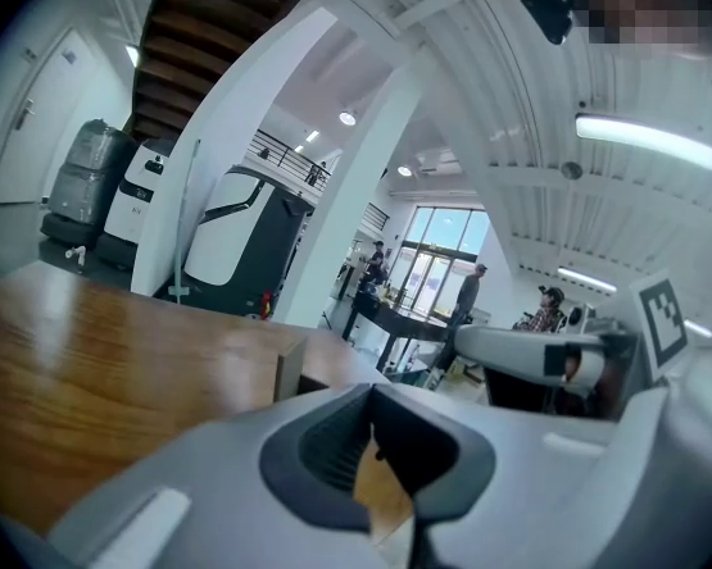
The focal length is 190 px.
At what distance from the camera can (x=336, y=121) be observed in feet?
15.90

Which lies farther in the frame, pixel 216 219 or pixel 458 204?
pixel 458 204

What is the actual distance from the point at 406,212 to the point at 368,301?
6395mm

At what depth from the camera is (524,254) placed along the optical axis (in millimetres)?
3161

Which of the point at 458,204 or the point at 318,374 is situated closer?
the point at 318,374

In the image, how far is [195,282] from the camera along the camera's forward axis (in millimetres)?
1042

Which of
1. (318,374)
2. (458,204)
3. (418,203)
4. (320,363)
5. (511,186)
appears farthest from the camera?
(418,203)

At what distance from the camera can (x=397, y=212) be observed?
701.0cm

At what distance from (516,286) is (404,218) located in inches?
170.77

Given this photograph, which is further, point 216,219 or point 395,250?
point 395,250

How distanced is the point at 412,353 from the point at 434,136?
5301 mm

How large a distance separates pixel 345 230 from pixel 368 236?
230.88 inches

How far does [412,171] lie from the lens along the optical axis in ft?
19.51

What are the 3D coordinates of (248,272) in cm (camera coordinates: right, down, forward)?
(-70.3, -8.1, 117.8)

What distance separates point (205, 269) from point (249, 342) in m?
0.96

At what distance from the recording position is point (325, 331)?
0.70 meters

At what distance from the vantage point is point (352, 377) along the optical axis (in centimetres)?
46.6

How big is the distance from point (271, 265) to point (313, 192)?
493.4 centimetres

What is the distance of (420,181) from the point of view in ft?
19.76

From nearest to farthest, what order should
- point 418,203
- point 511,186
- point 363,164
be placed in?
point 363,164
point 511,186
point 418,203

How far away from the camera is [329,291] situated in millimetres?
1075

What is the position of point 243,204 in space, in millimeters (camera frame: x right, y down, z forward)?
(-708, -504, 1078)

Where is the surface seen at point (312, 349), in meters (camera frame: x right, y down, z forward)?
(-0.126, 0.185, 0.532)
